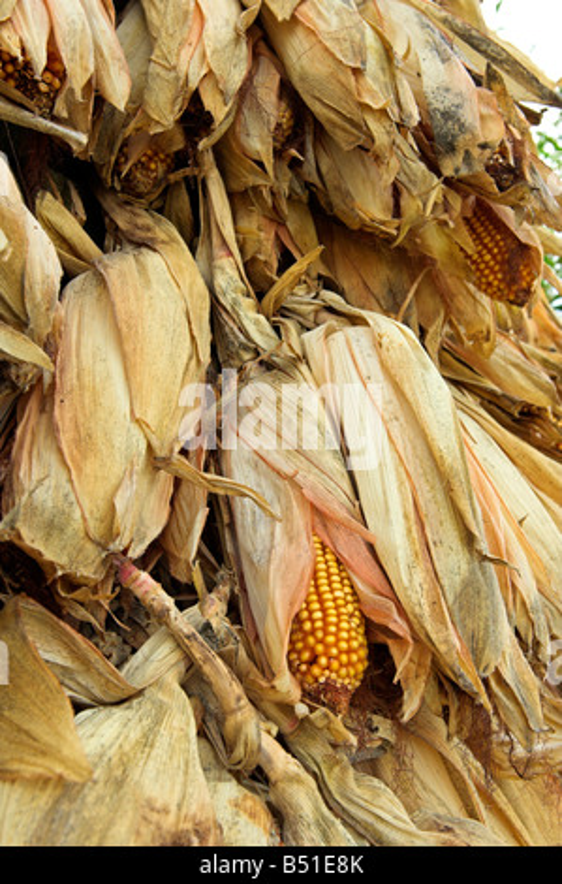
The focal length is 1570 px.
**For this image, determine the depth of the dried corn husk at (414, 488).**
About 87.5 cm.

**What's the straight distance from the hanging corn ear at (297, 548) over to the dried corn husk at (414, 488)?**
About 7.6 cm.

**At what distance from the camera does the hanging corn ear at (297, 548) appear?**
About 85.2 cm.

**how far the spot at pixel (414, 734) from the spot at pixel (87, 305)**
About 30.3 cm.

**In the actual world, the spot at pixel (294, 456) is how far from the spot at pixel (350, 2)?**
About 29.2 cm.

